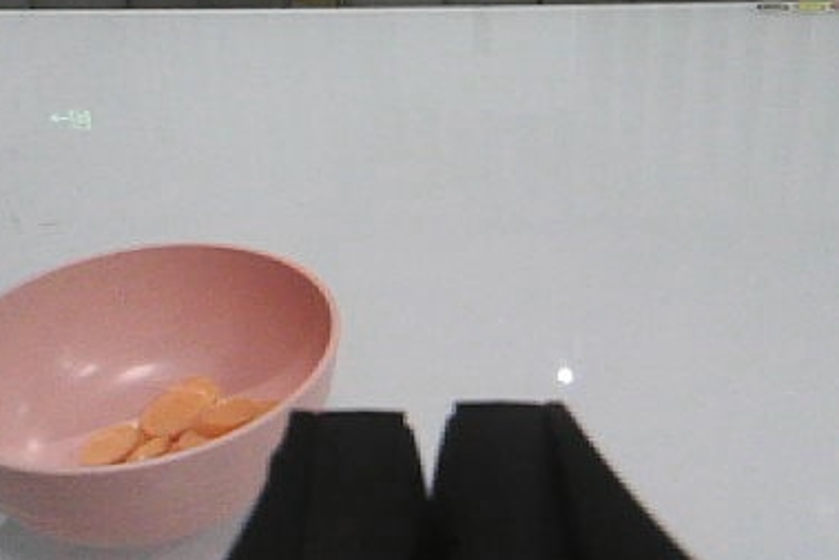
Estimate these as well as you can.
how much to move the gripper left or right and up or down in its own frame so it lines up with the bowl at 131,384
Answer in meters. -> Left by 0.109 m, then down by 0.145 m
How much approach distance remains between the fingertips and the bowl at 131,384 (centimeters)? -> About 26.6 cm
